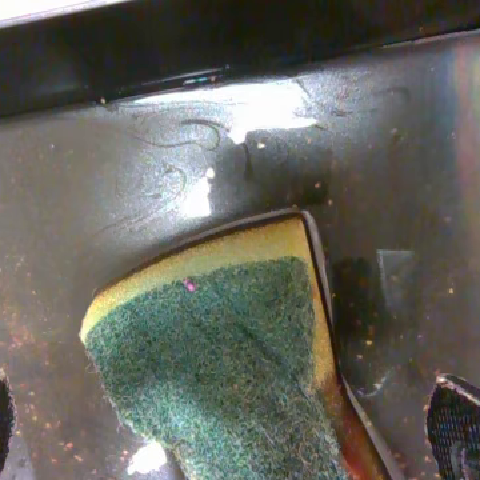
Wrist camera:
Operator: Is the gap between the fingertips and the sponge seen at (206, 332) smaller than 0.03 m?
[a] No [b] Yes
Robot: [b]
